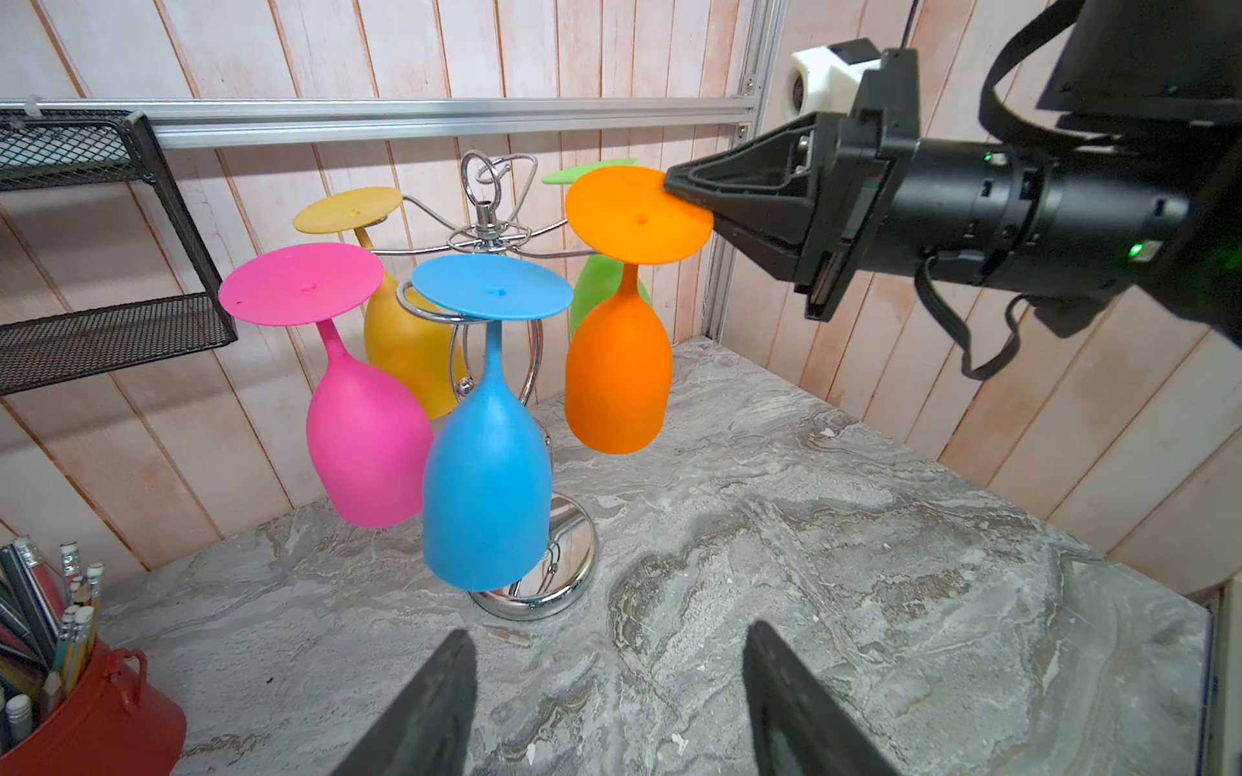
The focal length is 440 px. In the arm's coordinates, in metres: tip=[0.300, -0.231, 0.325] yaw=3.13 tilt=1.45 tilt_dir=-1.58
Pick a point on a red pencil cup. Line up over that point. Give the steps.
Red pencil cup: at (114, 731)
Where the gripper would land: below the picture
Gap right in the picture ≈ -0.325 m
Gap up in the picture ≈ 0.078 m
Picture right, in the arm's axes = (cos(yaw), sin(yaw)) = (cos(3.13), sin(3.13)) = (-1.000, 0.012)
Picture up, in the arm's axes = (-sin(yaw), cos(yaw)) = (-0.012, -1.000)
Move = gap right × picture right + gap up × picture up = -0.325 × (-1.000, 0.012) + 0.078 × (-0.012, -1.000) = (0.324, -0.082) m
Target = tip + move = (0.300, -0.231) + (0.324, -0.082) = (0.624, -0.313) m
Length of the move = √(0.324² + (-0.082)²) = 0.334 m
Already lined up (within 0.02 m)? 0.334 ≥ 0.02, so no
